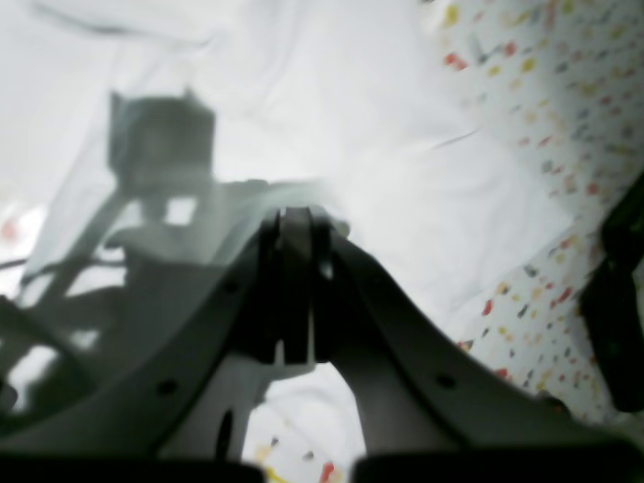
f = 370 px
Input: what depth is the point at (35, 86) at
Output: ~0.144 metres
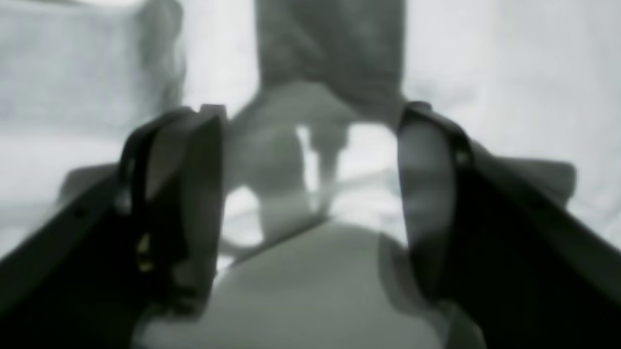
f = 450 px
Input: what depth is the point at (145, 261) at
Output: ~0.085 metres
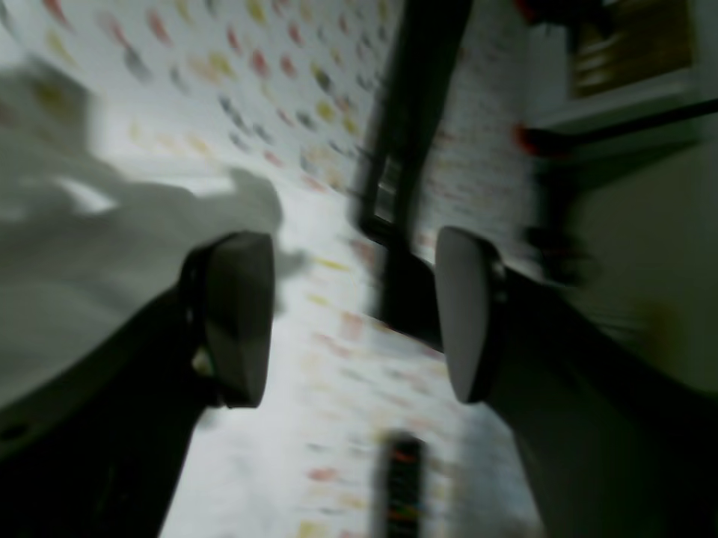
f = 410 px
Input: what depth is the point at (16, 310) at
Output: ~0.174 metres
